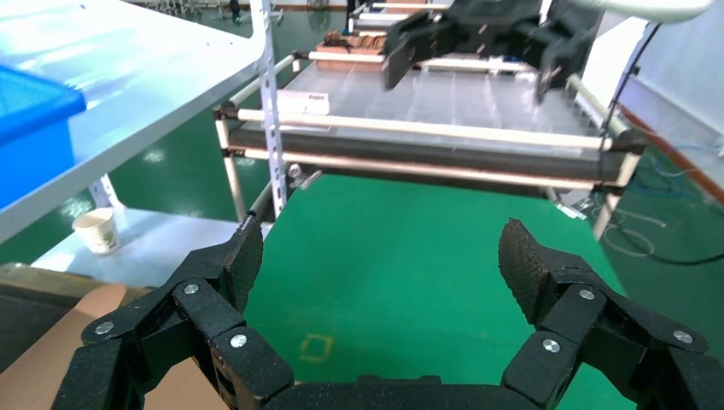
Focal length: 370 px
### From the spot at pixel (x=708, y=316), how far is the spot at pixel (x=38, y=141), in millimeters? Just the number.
2099

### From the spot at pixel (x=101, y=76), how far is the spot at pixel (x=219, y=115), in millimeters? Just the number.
567

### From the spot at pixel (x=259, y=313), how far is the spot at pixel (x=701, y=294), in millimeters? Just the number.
1931

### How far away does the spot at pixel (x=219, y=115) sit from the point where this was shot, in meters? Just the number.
1.039

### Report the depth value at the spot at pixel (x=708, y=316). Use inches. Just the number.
58.8

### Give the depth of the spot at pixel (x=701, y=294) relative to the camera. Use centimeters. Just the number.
158.3

